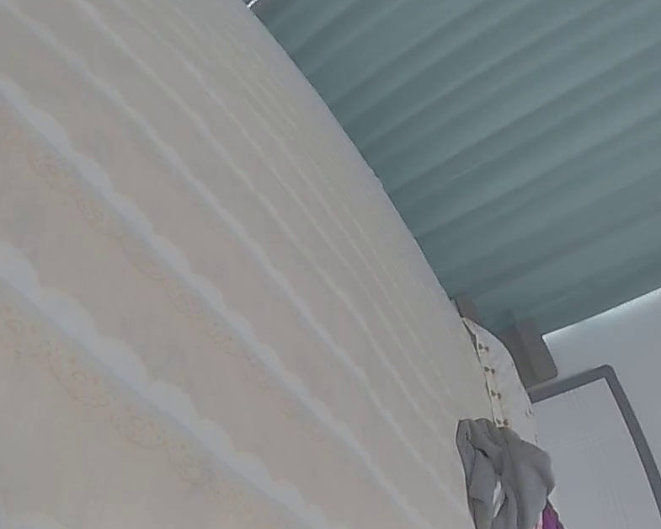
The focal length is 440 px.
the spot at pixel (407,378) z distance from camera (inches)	20.6
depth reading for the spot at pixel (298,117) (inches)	27.2
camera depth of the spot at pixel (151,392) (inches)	6.2
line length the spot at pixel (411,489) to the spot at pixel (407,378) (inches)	6.3
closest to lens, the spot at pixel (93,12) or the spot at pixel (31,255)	spot at pixel (31,255)
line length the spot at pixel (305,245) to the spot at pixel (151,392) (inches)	10.3
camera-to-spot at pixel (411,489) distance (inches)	15.0
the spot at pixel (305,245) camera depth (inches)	16.0
